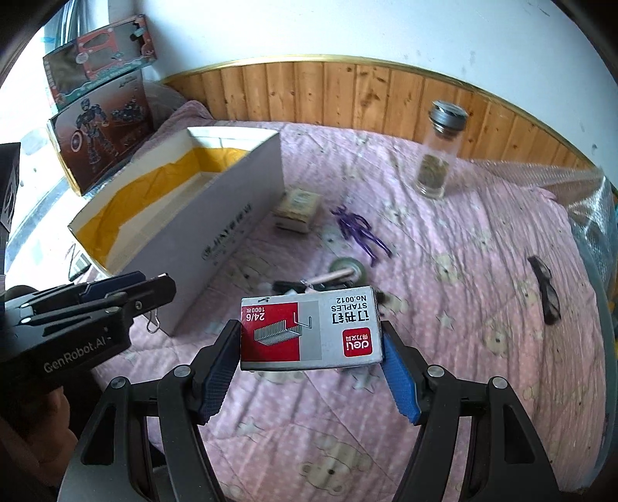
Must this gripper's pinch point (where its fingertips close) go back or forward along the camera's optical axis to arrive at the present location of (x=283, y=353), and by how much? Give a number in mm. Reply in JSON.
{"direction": "back", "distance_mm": 26}

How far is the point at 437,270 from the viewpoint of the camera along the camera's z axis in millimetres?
301

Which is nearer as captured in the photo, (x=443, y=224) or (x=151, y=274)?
(x=151, y=274)

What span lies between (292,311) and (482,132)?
694mm

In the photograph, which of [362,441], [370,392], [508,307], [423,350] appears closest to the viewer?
[362,441]

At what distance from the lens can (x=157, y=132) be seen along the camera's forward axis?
0.629 meters

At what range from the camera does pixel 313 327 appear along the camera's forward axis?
10.8 cm

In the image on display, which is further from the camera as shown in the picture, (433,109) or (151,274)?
(433,109)

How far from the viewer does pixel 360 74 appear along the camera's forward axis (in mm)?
472

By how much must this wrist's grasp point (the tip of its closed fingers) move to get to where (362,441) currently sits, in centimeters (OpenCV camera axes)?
(5.1, 13.7, 4.8)

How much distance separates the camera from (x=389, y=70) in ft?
1.424

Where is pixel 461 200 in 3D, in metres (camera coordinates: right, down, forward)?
(0.316, -0.128, 0.408)

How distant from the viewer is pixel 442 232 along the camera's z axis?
34.5 cm

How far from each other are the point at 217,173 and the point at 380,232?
13.35 inches

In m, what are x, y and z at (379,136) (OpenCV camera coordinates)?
(0.196, -0.348, 0.573)

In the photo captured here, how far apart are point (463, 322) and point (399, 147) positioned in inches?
18.75

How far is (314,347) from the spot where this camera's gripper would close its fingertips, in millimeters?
26

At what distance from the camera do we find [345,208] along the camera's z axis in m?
0.370

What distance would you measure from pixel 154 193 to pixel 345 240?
0.361 meters

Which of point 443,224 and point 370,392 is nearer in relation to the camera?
point 370,392

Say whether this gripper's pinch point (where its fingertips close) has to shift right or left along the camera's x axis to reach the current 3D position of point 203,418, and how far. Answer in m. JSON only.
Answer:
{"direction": "left", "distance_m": 0.036}

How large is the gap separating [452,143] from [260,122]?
59.4 centimetres

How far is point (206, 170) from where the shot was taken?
1.460 ft

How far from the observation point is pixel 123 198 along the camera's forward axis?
0.307 meters

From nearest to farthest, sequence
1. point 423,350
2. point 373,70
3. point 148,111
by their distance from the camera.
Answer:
1. point 423,350
2. point 373,70
3. point 148,111

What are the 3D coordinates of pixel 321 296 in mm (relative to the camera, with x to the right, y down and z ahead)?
(6, 17, 114)

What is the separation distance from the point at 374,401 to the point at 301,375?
0.262 ft
